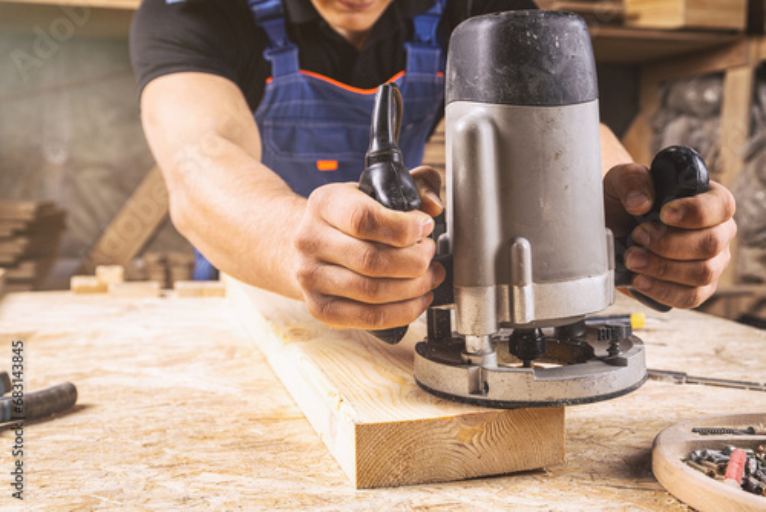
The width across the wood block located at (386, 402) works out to 12 cm.
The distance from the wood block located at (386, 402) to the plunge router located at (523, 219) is 17 cm.
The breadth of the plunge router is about 27 cm.
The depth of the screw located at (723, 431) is 78 cm.
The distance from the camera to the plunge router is 74 cm.
